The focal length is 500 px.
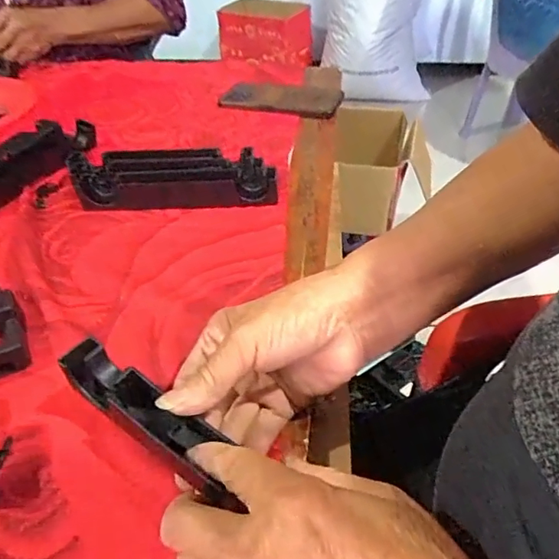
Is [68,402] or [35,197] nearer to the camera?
[68,402]

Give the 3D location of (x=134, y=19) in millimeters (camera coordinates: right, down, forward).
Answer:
(-248, -445, 847)

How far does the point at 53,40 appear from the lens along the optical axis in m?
0.84

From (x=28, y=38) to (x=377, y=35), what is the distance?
3.833ft

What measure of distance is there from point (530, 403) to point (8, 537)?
27.3cm

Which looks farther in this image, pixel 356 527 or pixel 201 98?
pixel 201 98

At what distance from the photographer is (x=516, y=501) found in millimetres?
224

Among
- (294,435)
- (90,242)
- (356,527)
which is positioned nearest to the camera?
(356,527)

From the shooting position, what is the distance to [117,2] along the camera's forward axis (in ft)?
2.69

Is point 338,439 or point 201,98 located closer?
point 338,439

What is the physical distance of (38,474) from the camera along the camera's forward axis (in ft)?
0.96

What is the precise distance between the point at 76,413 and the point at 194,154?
11.46 inches

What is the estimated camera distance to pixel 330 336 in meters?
0.27

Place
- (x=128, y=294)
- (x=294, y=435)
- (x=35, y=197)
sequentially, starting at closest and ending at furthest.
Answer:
(x=294, y=435)
(x=128, y=294)
(x=35, y=197)

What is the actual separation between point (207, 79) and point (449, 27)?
1.67 metres

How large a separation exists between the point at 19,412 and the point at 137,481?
0.10 metres

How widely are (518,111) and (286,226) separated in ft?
4.91

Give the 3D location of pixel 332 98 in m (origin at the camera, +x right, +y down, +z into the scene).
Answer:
(0.072, -0.245, 0.670)

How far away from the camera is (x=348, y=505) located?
0.639 feet

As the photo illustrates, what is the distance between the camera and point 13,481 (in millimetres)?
290

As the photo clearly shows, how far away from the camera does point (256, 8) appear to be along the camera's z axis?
1.67 metres

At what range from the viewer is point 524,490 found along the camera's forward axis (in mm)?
225

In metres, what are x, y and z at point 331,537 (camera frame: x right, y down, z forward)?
(0.019, 0.096, 0.184)
